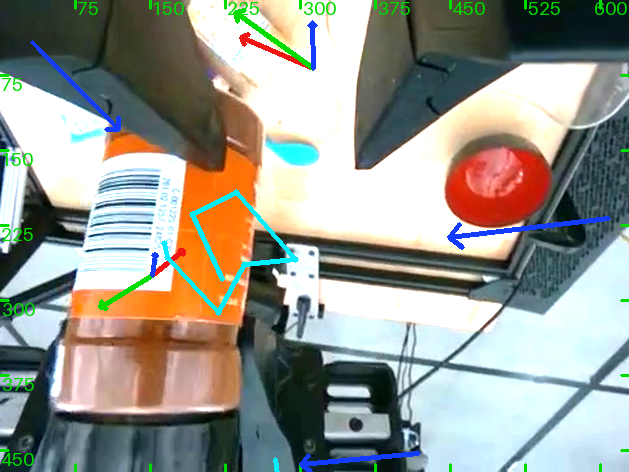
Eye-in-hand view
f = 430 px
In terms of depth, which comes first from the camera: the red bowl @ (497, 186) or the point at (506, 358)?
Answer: red bowl @ (497, 186)
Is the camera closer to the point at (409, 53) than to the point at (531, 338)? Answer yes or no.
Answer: yes
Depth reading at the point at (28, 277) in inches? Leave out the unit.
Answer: 93.3
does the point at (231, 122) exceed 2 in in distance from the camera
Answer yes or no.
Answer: yes
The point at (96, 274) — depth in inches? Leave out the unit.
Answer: 3.9
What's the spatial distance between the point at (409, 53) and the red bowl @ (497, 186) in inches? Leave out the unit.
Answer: 18.6
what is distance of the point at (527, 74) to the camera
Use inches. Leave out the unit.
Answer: 16.9
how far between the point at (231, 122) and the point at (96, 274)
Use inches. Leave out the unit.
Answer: 1.9
